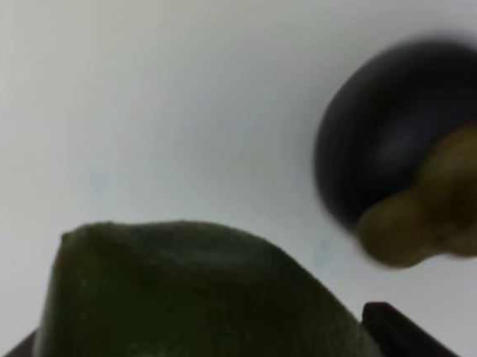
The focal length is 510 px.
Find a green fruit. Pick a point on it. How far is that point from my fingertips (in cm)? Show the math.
Where the fingertips would meet: at (222, 326), depth ≈ 12.0 cm
Green fruit: at (398, 233), depth ≈ 15.1 cm
Forward = object depth - fingertip depth = 15.1 - 12.0 = 3.1 cm
Right of the fingertips ≈ 5.3 cm
Down from the fingertips ≈ -2.0 cm
Straight-line distance = √(forward² + right² + down²) = √(3.1² + 5.3² + (-2.0)²) = 6.5 cm
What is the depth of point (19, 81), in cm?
18.2
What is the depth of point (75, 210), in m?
0.20
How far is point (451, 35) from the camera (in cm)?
18.7
